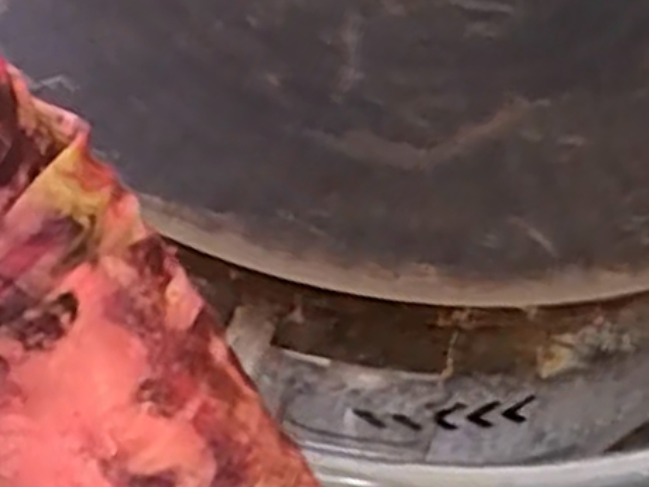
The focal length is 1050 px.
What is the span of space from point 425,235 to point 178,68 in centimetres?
16.8

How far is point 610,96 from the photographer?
0.558 meters

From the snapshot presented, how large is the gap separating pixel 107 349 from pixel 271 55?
28.8 cm

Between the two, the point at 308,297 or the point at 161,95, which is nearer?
the point at 308,297

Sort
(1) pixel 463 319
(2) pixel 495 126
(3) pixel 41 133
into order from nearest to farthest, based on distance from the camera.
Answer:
1. (3) pixel 41 133
2. (1) pixel 463 319
3. (2) pixel 495 126

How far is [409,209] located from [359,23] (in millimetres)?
134

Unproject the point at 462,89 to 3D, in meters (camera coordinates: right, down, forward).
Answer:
(0.072, -0.081, 0.553)

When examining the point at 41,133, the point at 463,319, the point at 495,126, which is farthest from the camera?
the point at 495,126

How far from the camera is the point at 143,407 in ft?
0.997

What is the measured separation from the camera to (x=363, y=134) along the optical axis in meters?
0.534

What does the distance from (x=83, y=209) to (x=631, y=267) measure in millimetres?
275

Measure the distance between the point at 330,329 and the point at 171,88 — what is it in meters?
0.154

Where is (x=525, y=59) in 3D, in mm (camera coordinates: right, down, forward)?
(108, -99, 568)

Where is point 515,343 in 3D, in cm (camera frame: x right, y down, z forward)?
(8.9, 4.5, 50.9)

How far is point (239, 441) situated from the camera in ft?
1.033

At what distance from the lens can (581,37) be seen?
583 mm

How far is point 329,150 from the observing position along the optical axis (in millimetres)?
528

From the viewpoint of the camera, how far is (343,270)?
1.583 feet

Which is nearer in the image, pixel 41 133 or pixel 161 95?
pixel 41 133

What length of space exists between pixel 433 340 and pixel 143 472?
0.755 ft

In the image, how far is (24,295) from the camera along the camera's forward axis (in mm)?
297

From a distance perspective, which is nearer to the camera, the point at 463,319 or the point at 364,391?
the point at 463,319

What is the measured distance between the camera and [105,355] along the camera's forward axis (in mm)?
302
